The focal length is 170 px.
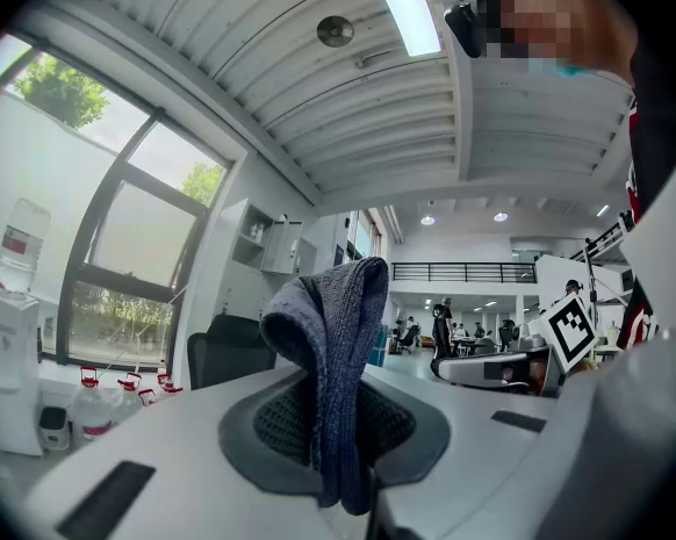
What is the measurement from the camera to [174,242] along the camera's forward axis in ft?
4.082

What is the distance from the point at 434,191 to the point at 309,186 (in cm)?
165.5

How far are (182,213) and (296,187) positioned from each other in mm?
1455

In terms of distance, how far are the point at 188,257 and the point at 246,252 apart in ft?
2.104

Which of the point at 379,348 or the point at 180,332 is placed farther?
the point at 379,348

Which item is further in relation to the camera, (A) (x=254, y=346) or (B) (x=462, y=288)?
(B) (x=462, y=288)

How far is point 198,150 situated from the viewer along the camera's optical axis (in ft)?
4.388

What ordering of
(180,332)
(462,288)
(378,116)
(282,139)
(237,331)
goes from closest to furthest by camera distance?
(237,331)
(180,332)
(378,116)
(282,139)
(462,288)

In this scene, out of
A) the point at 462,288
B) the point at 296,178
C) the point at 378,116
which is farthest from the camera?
the point at 462,288

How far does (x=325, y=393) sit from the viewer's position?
2.65 inches

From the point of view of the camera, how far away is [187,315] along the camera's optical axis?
3.628ft

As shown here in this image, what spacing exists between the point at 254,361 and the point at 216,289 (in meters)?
0.516

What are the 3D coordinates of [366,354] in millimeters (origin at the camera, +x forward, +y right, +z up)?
(77, 14, -40)

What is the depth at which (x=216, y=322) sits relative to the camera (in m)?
0.862

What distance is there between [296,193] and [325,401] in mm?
2580

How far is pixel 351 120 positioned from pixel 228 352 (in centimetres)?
224.3

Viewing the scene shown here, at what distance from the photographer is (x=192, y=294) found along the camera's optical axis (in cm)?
115.2

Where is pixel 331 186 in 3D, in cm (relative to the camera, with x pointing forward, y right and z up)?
(250.3, -8.7, 125.0)

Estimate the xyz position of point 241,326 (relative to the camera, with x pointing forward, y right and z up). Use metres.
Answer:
(0.962, -0.593, -0.348)

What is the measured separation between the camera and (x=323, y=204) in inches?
102.21

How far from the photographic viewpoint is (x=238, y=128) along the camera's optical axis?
4.481 ft

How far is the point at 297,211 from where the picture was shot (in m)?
2.351

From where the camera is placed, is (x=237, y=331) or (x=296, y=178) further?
(x=296, y=178)
